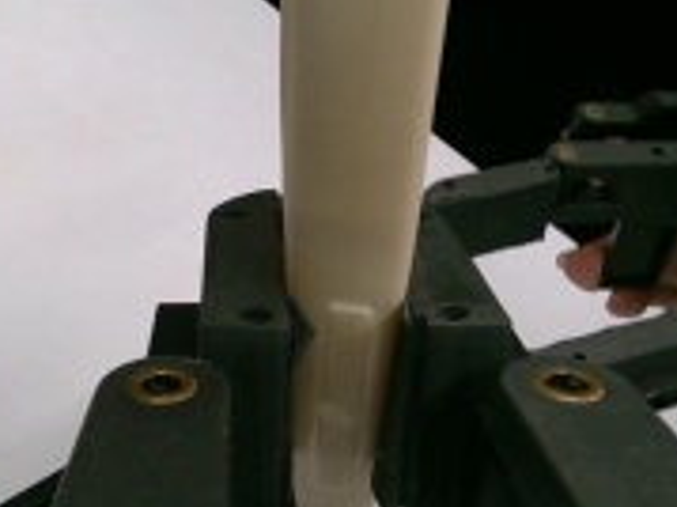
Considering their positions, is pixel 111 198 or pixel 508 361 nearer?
pixel 508 361

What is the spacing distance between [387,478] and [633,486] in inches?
1.41

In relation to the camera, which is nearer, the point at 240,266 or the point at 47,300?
the point at 240,266

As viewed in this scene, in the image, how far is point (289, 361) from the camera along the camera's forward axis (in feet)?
0.28

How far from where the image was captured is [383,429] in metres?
0.10

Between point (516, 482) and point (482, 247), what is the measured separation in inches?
5.96

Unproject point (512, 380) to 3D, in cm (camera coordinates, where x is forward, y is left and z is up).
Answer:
(7.8, -1.6, -1.2)

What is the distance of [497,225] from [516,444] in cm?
15.2

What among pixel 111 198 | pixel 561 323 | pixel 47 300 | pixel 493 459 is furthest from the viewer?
pixel 561 323

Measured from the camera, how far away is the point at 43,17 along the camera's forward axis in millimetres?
449

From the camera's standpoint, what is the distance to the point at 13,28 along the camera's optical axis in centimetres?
42.7

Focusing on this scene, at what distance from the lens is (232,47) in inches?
20.72

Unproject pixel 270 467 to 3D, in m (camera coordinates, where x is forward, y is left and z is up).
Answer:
(0.084, 0.007, -0.022)

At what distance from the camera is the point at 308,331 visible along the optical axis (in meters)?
0.09

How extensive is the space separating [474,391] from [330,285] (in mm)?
18

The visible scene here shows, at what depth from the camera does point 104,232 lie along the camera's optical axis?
354mm

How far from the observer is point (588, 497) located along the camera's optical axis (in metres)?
0.06

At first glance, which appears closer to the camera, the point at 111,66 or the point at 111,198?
the point at 111,198

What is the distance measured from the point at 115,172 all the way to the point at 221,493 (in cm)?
34.4

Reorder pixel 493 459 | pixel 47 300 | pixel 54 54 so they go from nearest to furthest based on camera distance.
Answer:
pixel 493 459 → pixel 47 300 → pixel 54 54

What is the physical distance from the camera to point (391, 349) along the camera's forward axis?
91mm

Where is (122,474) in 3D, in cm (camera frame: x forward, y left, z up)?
(6.2, 1.7, -1.7)
